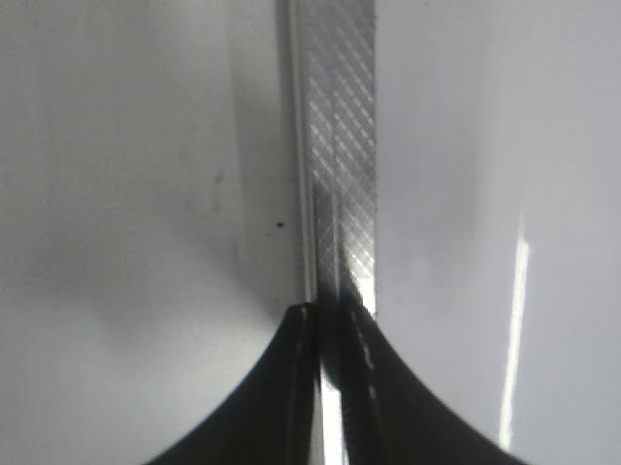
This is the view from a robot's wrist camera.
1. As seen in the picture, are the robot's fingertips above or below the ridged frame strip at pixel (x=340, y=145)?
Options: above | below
below
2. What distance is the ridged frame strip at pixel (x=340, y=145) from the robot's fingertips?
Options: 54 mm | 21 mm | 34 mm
54 mm
